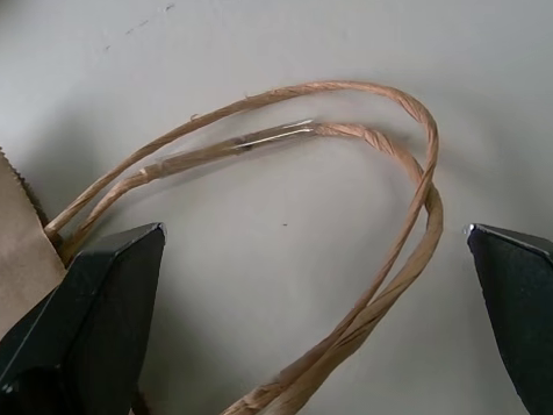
i need the depth for the surface at (322, 226)
Tell me briefly. 119mm.
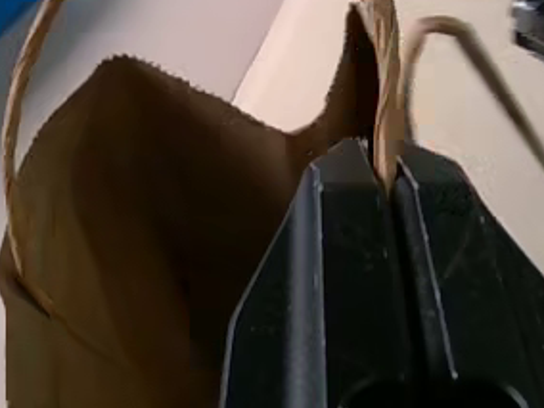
i need the depth for the surface at (236, 119)
Tell me briefly. 152mm.
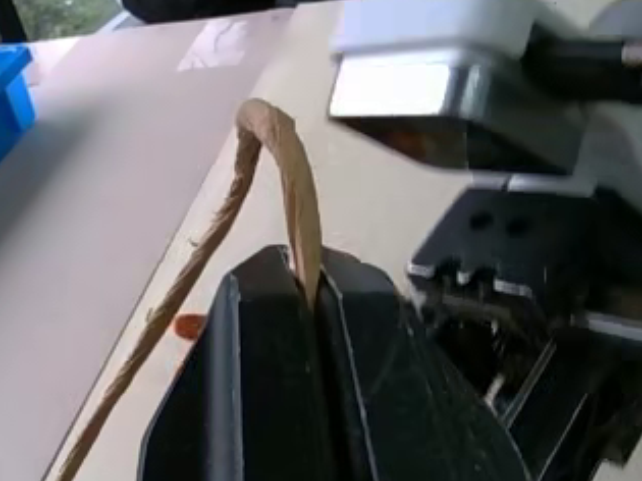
i need the depth for the surface at (162, 98)
Tell me briefly. 607mm.
